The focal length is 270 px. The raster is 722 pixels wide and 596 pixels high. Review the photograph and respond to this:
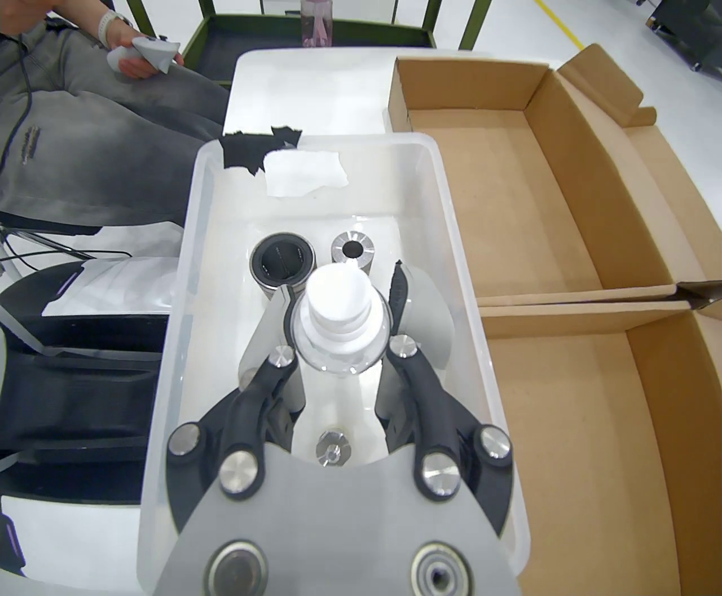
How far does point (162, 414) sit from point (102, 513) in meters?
0.45

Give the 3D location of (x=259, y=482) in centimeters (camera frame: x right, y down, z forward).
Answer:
(-1.9, 4.1, 5.6)

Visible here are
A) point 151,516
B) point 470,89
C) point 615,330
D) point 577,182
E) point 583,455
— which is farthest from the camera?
point 470,89

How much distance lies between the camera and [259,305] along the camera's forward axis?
0.27 metres

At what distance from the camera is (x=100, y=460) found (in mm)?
471

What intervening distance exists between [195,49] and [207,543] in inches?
38.78

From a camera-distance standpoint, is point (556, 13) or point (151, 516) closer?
point (151, 516)

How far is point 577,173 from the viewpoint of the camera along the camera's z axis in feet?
0.98

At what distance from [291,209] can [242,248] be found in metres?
0.07

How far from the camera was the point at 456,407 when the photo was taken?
0.08 metres

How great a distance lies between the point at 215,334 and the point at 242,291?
48mm

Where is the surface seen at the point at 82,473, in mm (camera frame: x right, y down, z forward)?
(-475, 330, 438)

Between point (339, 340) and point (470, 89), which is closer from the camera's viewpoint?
point (339, 340)

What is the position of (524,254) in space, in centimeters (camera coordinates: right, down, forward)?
(19.3, -3.7, 29.0)

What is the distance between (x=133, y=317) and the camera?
486 millimetres

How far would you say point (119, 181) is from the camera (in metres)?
0.43

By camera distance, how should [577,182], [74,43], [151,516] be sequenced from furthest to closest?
1. [74,43]
2. [577,182]
3. [151,516]

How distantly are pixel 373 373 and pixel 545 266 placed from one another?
22.2cm

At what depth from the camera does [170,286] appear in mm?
513

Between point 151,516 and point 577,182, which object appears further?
point 577,182

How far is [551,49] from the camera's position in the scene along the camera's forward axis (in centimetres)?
161.9

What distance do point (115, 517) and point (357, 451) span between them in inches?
17.54

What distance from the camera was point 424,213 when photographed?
0.24m
